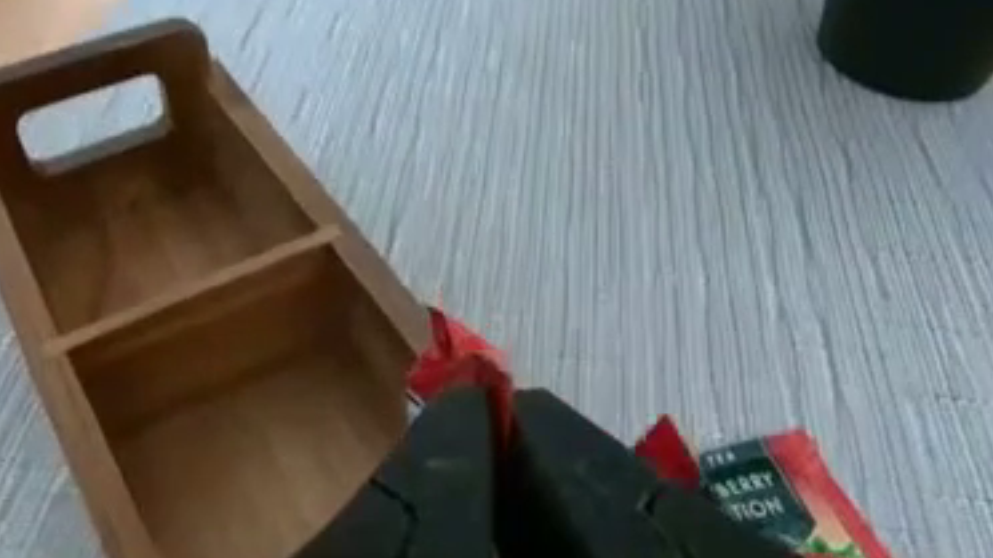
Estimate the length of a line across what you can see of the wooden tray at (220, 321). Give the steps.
Actual size ≈ 7.7 cm
Opposite edges: (27, 364), (353, 230)
Apparent size = √((353 − 27)² + (364 − 230)²) = 352 px
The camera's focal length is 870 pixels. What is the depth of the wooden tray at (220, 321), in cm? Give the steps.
Depth = focal length × actual size / apparent size = 870 × 7.7 / 352 = 19.0 cm
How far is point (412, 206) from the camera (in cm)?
28.4
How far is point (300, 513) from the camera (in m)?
0.199
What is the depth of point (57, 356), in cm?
18.1
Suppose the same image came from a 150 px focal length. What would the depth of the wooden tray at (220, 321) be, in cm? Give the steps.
Depth = focal length × actual size / apparent size = 150 × 7.7 / 352 = 3.3 cm
